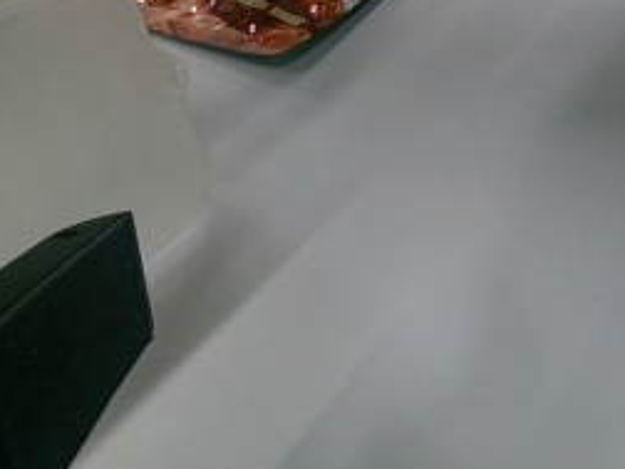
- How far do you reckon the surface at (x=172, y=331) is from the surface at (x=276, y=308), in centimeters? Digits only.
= 3.2
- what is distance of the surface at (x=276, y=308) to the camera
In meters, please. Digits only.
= 0.171
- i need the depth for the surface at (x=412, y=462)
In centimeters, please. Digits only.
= 13.5
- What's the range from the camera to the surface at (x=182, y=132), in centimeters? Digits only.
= 16.8
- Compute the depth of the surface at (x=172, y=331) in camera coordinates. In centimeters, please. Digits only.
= 17.0
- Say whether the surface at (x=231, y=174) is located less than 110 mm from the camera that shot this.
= No
